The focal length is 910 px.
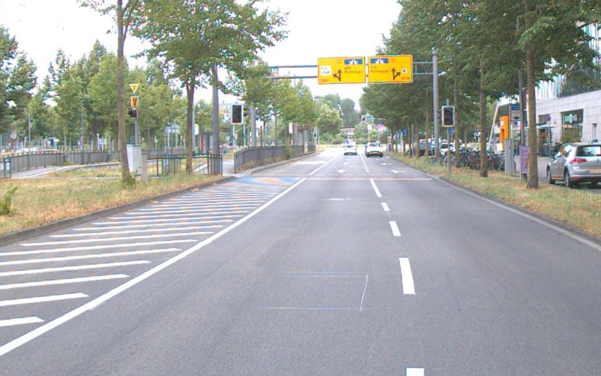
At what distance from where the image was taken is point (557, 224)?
1695cm

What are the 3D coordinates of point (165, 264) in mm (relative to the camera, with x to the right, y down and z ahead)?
(-1693, 917, 11697)

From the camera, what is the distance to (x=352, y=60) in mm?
61186

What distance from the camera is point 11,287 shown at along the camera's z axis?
10.0 meters

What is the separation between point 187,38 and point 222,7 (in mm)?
1898

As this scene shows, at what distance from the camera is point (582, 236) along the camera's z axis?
14642 mm

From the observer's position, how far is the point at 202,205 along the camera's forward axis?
23.5 meters

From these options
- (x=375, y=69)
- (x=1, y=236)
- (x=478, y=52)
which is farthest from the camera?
(x=375, y=69)

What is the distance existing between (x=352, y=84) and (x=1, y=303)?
5325cm

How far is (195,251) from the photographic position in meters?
13.2

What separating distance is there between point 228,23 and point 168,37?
103 inches

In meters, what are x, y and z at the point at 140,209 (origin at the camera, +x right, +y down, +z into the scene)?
(-3.82, 0.47, 22.14)

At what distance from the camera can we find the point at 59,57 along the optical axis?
57.3m

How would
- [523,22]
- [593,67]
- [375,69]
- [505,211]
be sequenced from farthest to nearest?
[375,69] > [523,22] > [593,67] > [505,211]

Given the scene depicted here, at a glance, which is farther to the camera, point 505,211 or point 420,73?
point 420,73

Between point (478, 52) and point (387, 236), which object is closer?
point (387, 236)

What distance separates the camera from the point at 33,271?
441 inches

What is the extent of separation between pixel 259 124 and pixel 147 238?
46.1 meters

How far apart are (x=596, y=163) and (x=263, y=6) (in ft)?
50.3

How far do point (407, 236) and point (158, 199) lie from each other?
444 inches

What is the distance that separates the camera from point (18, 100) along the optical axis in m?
77.7

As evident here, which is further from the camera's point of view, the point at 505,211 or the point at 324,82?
the point at 324,82

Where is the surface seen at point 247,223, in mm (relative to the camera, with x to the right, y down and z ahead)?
(-1034, 649, 17918)
